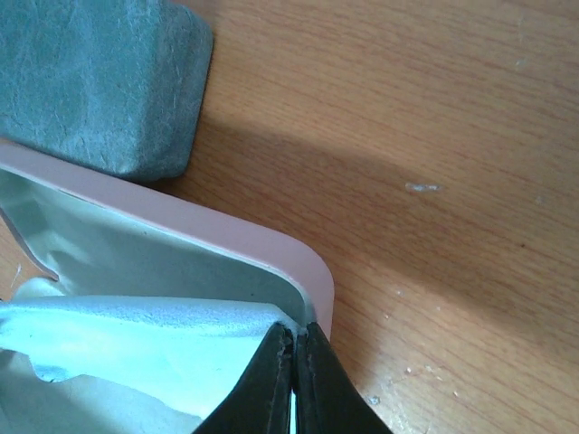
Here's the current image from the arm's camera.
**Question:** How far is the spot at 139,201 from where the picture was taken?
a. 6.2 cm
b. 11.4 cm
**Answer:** b

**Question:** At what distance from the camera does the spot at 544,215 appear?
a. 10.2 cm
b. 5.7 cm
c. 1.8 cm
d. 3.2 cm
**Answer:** a

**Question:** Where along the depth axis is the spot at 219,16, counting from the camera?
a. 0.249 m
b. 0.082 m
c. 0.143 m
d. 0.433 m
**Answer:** c

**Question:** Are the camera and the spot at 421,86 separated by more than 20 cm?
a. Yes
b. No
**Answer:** b

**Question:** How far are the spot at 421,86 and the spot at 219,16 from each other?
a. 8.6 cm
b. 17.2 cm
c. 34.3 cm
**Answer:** a

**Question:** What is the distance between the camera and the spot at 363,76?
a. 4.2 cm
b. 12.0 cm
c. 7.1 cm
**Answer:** b

